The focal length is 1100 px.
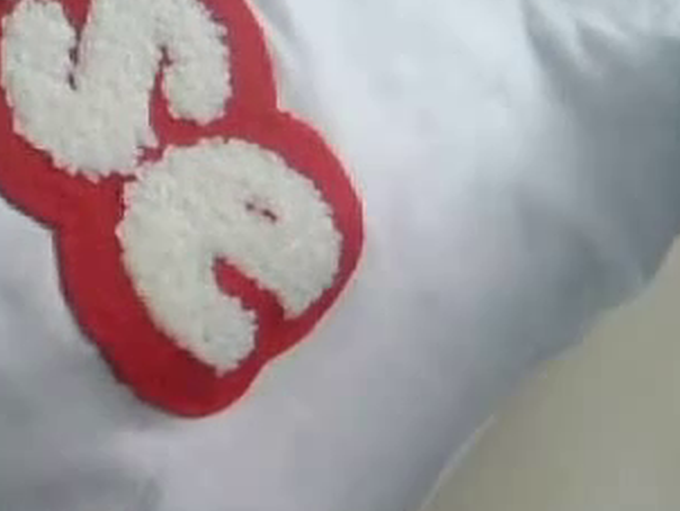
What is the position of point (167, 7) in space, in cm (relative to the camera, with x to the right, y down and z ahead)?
(-3.1, -4.4, 19.8)

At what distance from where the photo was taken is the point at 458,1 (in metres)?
0.279

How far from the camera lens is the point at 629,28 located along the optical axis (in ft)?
1.052

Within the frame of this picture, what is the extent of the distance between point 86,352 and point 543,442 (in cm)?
18.9

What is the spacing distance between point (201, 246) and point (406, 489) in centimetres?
7.8

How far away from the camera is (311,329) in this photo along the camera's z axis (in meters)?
0.215

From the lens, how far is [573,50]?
11.94 inches

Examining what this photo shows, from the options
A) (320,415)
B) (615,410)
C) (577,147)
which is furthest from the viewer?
(615,410)

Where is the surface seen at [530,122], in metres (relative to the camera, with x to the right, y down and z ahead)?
(0.047, -0.033, 0.284)

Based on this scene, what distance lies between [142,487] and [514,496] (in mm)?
165

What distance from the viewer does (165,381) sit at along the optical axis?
0.187 m

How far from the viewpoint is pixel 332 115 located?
9.05 inches

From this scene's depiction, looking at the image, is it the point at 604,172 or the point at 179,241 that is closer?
the point at 179,241

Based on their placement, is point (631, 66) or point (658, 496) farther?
point (658, 496)

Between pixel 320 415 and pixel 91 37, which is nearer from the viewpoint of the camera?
pixel 91 37

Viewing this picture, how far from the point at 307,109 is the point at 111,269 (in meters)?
0.061

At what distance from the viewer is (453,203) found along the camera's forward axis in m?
0.254

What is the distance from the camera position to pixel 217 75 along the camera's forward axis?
8.03 inches

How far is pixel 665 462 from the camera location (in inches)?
14.79

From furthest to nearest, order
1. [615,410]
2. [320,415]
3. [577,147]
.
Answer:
[615,410], [577,147], [320,415]

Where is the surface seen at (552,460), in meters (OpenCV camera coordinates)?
(0.063, 0.061, 0.336)

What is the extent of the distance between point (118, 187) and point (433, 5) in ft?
0.378

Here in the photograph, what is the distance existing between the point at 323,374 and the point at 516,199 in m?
0.078
